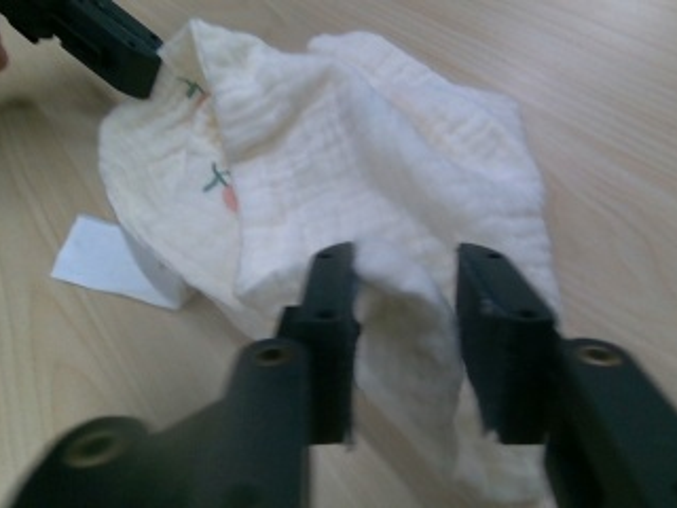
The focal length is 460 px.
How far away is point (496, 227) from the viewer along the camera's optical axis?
0.117 metres

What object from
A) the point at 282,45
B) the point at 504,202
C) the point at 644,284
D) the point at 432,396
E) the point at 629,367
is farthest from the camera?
the point at 282,45

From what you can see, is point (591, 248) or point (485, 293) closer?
point (485, 293)

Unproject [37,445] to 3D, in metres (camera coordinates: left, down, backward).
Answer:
(0.096, 0.061, -0.152)

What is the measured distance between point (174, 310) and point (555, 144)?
0.550 feet

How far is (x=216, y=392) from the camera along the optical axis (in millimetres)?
151

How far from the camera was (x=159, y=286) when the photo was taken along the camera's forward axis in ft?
0.589

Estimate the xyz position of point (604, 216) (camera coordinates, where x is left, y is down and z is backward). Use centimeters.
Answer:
(-9.8, -1.4, -16.4)

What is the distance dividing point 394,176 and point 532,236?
0.140ft

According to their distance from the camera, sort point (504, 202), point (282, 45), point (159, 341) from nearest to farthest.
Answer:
1. point (504, 202)
2. point (159, 341)
3. point (282, 45)

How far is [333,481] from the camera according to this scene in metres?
0.128

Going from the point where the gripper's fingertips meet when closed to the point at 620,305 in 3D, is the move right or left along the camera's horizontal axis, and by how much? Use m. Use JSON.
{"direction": "right", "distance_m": 0.076}

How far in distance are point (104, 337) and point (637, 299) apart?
7.29 inches

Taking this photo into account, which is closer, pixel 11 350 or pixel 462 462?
pixel 462 462

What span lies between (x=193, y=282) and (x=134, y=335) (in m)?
0.042

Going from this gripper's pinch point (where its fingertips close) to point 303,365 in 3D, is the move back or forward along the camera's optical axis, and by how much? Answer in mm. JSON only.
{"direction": "back", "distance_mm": 46}

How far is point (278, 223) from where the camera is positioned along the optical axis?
0.142 m

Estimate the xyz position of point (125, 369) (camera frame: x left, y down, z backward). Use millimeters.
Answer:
(73, 40, -163)

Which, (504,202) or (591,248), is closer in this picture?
(504,202)

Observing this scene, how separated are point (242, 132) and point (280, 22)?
17.1cm

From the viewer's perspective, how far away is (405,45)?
25.4 centimetres

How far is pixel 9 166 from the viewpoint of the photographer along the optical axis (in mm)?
251

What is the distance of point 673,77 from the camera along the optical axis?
0.666 feet

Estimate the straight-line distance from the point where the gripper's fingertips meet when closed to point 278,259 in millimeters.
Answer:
37

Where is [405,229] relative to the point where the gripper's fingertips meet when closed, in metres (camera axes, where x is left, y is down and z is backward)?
(-0.002, -0.013, -0.009)

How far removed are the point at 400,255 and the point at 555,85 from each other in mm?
159

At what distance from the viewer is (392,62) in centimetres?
21.0
